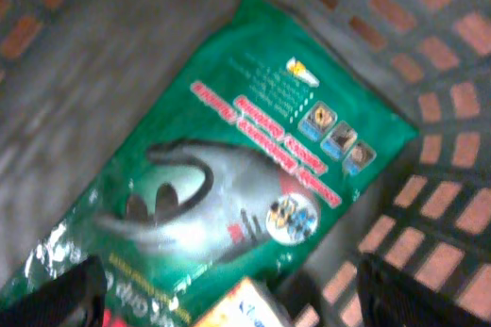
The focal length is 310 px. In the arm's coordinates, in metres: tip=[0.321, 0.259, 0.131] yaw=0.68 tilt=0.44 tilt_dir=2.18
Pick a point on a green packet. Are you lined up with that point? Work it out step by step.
Green packet: pixel (264, 139)
Going straight down, the gripper lands at: (225, 215)
Error right in the image: about 0.022 m
Error up in the image: about 0.046 m
Image right, in the arm's axes = (cos(yaw), sin(yaw)) = (cos(0.68), sin(0.68)) = (0.778, 0.629)
Image up, in the arm's axes = (-sin(yaw), cos(yaw)) = (-0.629, 0.778)
Move = error right * image right + error up * image up = 0.022 * (0.778, 0.629) + 0.046 * (-0.629, 0.778) = (-0.012, 0.050) m
New position = tip + move = (0.321, 0.259) + (-0.012, 0.050) = (0.309, 0.309) m
Length of the move = sqrt((-0.012)^2 + 0.050^2) = 0.051 m
Lined up (within 0.02 m)? 0.051 >= 0.02, so no
